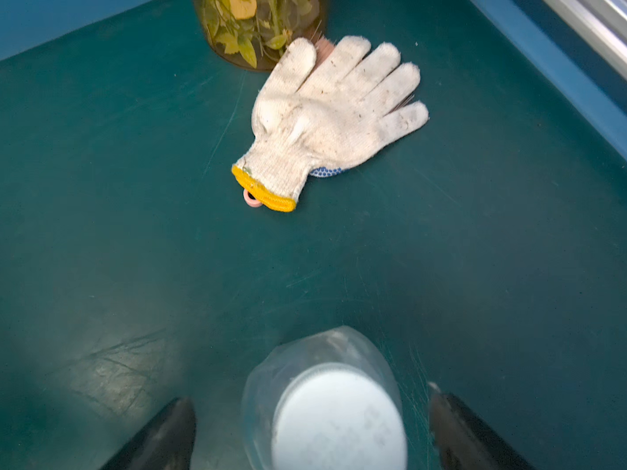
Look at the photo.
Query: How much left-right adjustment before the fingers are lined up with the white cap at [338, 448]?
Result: 8 mm right.
